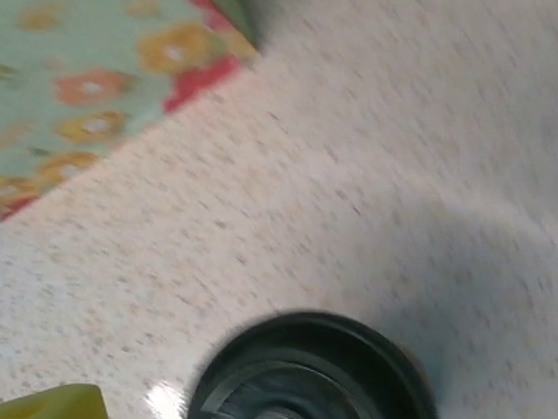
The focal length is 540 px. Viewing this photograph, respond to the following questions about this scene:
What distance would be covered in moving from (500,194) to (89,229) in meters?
0.239

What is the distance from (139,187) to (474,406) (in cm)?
21.9

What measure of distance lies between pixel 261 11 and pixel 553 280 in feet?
0.707

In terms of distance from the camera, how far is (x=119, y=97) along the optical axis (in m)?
0.295

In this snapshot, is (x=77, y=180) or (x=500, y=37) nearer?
(x=500, y=37)

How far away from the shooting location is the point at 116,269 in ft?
1.061

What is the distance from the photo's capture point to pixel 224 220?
0.984 feet

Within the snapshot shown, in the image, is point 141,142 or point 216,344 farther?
point 141,142

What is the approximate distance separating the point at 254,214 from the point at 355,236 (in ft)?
0.191

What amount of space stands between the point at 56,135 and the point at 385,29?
18.9cm

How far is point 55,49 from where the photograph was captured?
0.806ft

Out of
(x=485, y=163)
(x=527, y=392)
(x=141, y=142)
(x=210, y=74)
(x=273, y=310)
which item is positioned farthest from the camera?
(x=141, y=142)

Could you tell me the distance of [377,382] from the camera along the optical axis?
155 mm

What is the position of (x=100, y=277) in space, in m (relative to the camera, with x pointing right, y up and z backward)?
(-0.106, -0.041, -0.327)

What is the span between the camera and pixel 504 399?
8.99 inches

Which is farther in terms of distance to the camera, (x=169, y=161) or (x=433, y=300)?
(x=169, y=161)

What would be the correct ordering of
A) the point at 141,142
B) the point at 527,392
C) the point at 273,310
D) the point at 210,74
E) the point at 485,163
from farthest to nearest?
the point at 141,142 > the point at 210,74 > the point at 273,310 > the point at 485,163 > the point at 527,392

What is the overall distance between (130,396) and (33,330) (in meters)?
0.082

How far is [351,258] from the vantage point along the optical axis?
267 millimetres

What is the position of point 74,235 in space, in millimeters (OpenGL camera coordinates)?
(-125, -16, -340)

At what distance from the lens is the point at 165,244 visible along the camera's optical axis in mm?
313

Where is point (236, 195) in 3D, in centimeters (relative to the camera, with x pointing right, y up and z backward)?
(-2.3, 0.7, -29.9)

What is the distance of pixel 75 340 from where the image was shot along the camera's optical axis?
327 mm
